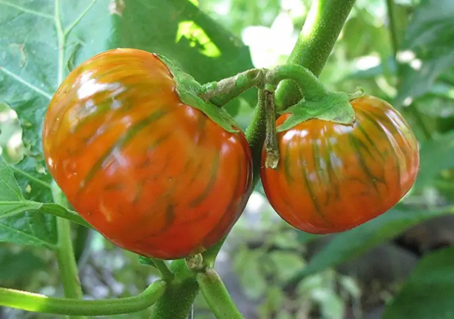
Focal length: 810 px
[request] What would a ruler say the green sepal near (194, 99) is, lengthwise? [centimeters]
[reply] Around 3.1 cm, longest side.
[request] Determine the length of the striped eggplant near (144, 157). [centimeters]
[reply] Best guess, 6.0 cm.
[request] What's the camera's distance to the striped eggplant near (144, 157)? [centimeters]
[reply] I'd estimate 21.1 cm.
